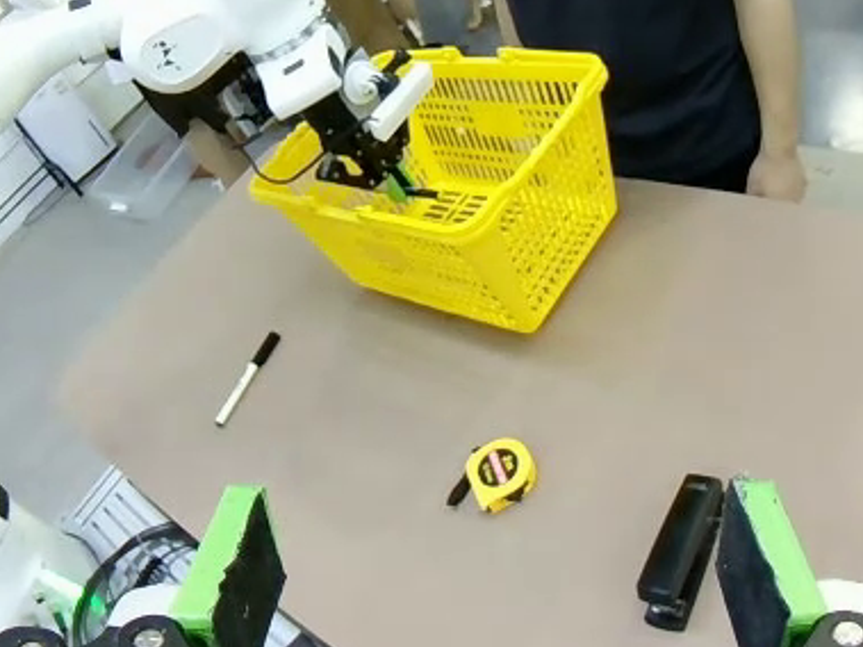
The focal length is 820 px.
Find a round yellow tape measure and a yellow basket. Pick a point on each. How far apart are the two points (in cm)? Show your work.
Round yellow tape measure: pixel (499, 474), depth ≈ 70.4 cm
Yellow basket: pixel (479, 228), depth ≈ 68.8 cm
Offset in the image plane ≈ 21.6 cm
Depth offset = 70.4 - 68.8 = 1.6 cm
Total distance = √(offset in the image plane² + depth offset²) = √(21.6² + 1.6²) = 21.7 cm
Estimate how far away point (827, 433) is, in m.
0.623
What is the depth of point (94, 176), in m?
3.857
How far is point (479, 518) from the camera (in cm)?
70.0
